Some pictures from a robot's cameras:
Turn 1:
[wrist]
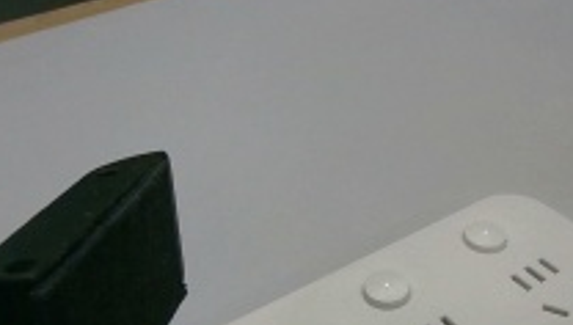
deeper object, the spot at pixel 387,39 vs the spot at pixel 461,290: the spot at pixel 387,39
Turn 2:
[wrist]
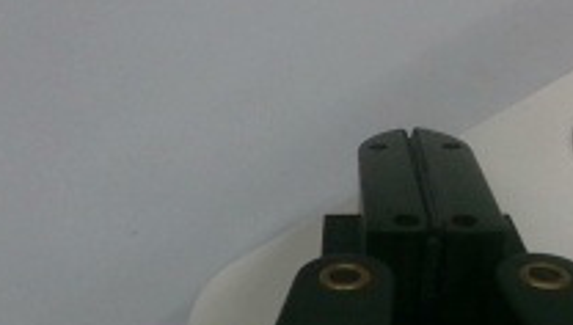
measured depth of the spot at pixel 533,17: 15.6 cm
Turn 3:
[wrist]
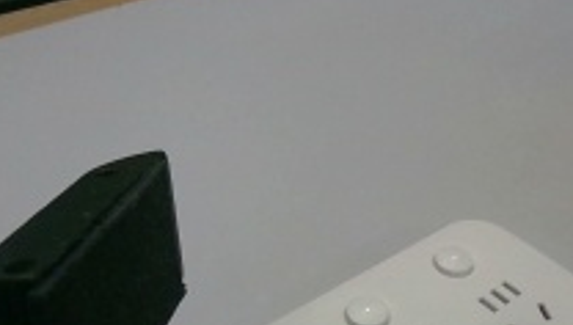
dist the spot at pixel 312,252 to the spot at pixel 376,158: 8.5 cm
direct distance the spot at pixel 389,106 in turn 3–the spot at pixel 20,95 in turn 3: 23.8 cm
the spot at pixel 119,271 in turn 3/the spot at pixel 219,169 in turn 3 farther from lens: the spot at pixel 219,169 in turn 3
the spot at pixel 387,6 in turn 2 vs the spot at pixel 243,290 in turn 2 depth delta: 5.8 cm
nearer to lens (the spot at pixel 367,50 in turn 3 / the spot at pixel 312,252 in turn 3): the spot at pixel 312,252 in turn 3
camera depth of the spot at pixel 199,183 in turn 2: 15.3 cm
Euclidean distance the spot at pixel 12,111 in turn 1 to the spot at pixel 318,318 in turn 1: 28.2 cm
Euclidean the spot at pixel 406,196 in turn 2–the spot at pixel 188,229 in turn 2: 7.4 cm
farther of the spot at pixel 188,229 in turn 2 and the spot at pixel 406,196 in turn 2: the spot at pixel 188,229 in turn 2
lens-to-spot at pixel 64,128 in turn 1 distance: 36.2 cm
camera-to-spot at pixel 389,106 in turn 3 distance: 38.6 cm
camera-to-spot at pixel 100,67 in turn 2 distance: 17.4 cm
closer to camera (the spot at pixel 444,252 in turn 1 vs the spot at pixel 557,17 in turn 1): the spot at pixel 444,252 in turn 1
